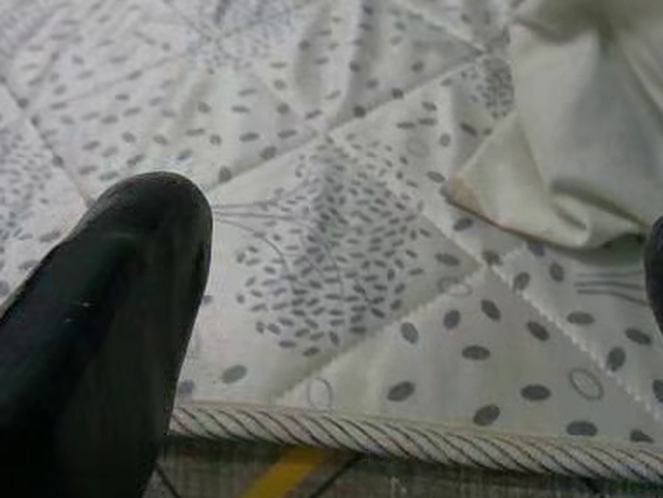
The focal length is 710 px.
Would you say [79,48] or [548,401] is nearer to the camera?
[548,401]

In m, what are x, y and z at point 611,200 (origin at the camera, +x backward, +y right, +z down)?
(-0.245, 0.100, -0.017)

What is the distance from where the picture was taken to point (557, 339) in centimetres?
23.6

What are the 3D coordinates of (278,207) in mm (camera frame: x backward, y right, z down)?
(-291, -22, -17)

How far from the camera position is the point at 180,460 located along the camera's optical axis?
0.239 meters

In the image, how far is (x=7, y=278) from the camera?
0.283 meters

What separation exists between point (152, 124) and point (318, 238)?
112mm

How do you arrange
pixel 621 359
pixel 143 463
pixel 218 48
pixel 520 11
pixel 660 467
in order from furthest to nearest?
pixel 218 48, pixel 520 11, pixel 621 359, pixel 660 467, pixel 143 463

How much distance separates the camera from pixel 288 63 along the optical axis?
0.357 m

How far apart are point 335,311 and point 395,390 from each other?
0.037 m

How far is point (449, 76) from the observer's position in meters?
0.338

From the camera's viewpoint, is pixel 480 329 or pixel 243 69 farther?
pixel 243 69

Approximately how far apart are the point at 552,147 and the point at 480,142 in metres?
0.056

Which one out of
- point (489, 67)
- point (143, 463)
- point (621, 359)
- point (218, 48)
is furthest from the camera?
point (218, 48)

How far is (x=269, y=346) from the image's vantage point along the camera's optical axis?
24.8 centimetres

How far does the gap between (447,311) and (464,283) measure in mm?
14

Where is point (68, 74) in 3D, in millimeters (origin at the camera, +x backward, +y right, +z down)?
(-371, -136, -91)

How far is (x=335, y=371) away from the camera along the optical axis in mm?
239

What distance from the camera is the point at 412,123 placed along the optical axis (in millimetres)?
316

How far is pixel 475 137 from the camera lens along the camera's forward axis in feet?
1.002

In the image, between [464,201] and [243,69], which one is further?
[243,69]

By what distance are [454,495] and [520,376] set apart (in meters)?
0.042

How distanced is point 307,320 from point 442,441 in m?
0.063
